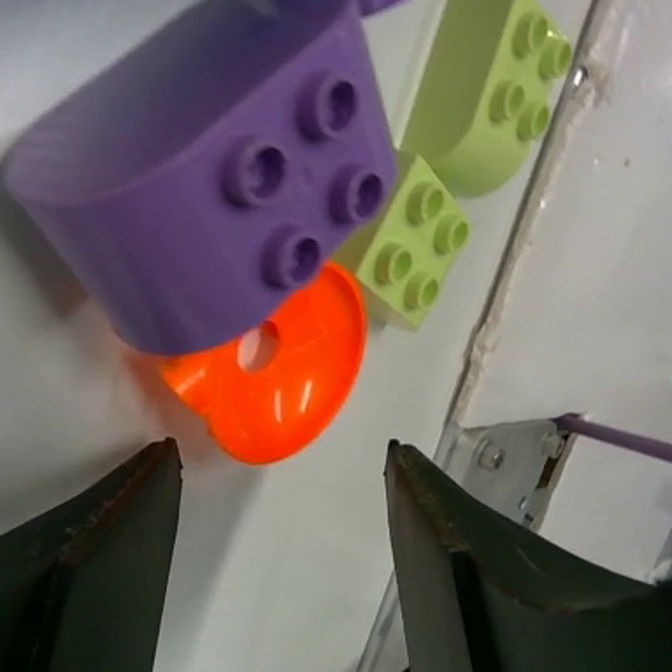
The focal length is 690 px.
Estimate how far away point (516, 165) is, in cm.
18.7
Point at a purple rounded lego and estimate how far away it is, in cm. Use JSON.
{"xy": [197, 179], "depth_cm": 9.1}
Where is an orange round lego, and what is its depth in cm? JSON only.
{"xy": [267, 390], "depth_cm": 15.2}
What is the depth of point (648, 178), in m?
0.288
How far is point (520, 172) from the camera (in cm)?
22.5
